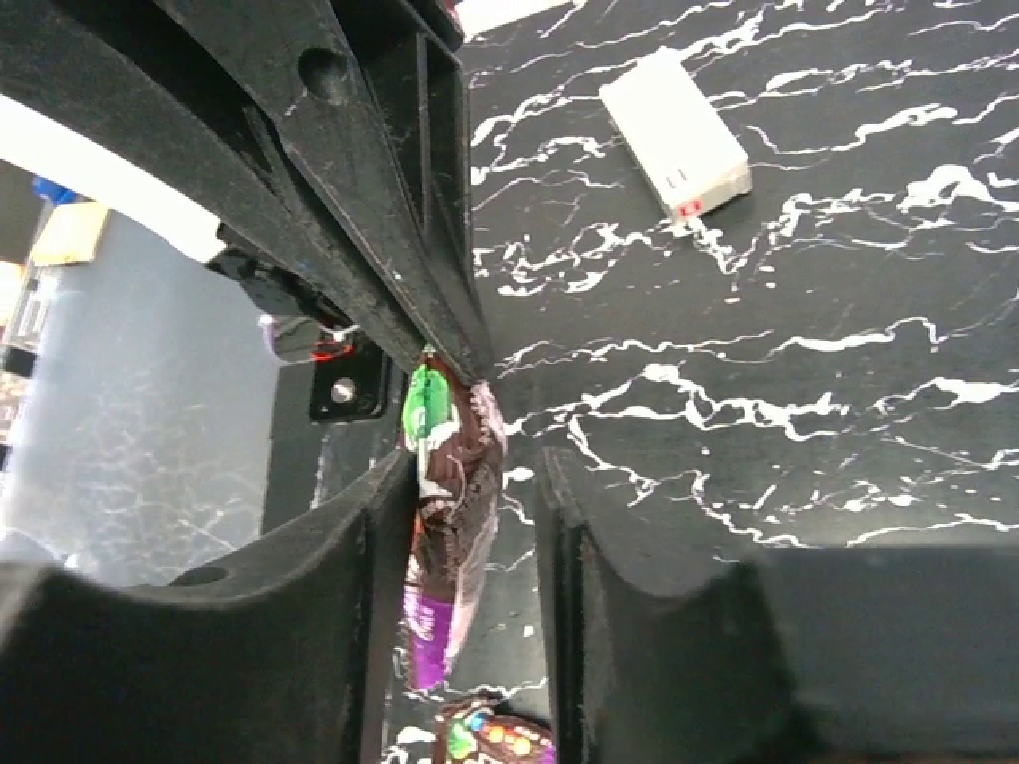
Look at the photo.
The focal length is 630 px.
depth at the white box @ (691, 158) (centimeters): 39.6
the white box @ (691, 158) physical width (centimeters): 5.6
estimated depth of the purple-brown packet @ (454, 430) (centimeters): 13.3
